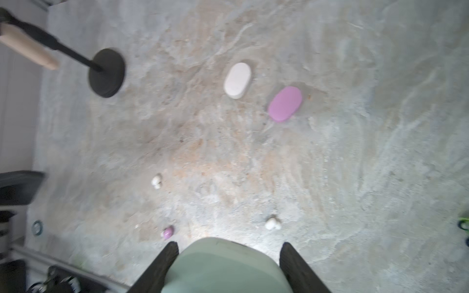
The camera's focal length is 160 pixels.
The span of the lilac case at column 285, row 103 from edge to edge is 1.6 in.
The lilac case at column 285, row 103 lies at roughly 10.9 in from the camera.
